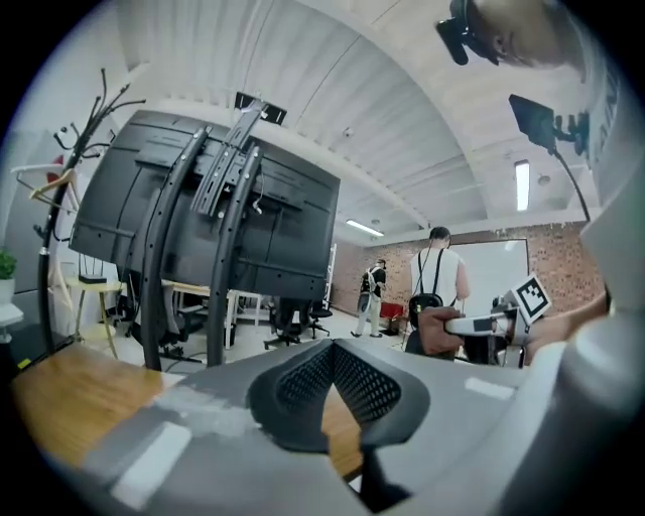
Prompt: Please estimate how far the spot at pixel (381, 314) lies from the spot at pixel (347, 153).
Options: 3.39 m | 1.91 m | 1.07 m | 0.61 m
Response: 3.39 m

Prompt: Out of the spot at pixel (381, 314) and the spot at pixel (260, 189), which is closer in?
Options: the spot at pixel (381, 314) | the spot at pixel (260, 189)
Response: the spot at pixel (260, 189)

Prompt: Could you check if the spot at pixel (372, 186) is closer to the camera than 1 m?
Options: No | Yes
Response: No

Prompt: What's the distance between the spot at pixel (199, 298) and the spot at pixel (372, 186)?
Options: 18.19 m | 1.71 m | 3.77 m | 8.28 m
Response: 3.77 m

Prompt: What's the distance from my viewpoint to the spot at pixel (347, 153)?
Options: 1.94 m | 4.03 m | 0.93 m
Response: 1.94 m

Prompt: Can you tell me whether the spot at pixel (303, 305) or the spot at pixel (199, 298) is closer to the camera?
Options: the spot at pixel (199, 298) | the spot at pixel (303, 305)
Response: the spot at pixel (303, 305)

